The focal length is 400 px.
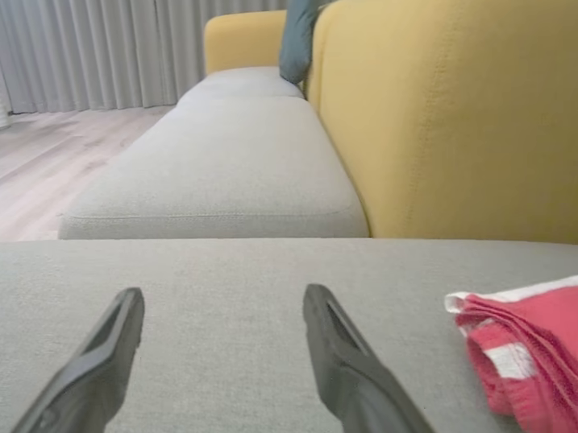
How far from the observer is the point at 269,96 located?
161.7 centimetres

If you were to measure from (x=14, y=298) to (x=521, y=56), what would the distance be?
0.628 metres

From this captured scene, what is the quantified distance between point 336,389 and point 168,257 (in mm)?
387

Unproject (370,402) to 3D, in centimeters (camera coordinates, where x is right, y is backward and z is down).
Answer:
(1.5, -7.3, 3.4)

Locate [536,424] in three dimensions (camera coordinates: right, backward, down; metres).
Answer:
(0.135, -0.226, 0.114)

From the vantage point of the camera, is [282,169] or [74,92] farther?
[74,92]

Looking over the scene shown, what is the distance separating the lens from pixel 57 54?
3482 millimetres

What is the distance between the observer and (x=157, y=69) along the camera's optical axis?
3.603 meters

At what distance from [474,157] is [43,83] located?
4.097m

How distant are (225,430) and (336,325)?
0.187 metres

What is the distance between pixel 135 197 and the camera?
687mm

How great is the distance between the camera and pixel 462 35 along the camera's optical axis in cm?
53.7

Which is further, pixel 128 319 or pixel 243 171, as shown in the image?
pixel 243 171

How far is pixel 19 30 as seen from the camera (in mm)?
3388

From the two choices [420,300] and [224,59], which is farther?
[224,59]

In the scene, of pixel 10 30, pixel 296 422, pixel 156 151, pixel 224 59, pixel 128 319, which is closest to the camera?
pixel 128 319

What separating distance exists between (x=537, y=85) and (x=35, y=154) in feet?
8.389

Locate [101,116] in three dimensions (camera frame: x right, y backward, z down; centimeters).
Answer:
(-161.4, -332.8, -87.8)

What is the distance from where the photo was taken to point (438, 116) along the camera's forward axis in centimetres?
56.8

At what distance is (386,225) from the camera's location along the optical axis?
67.7 centimetres

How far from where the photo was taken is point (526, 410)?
230 mm

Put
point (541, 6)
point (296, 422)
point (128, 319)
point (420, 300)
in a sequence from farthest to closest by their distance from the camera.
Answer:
1. point (541, 6)
2. point (420, 300)
3. point (296, 422)
4. point (128, 319)

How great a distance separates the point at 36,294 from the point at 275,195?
1.391ft
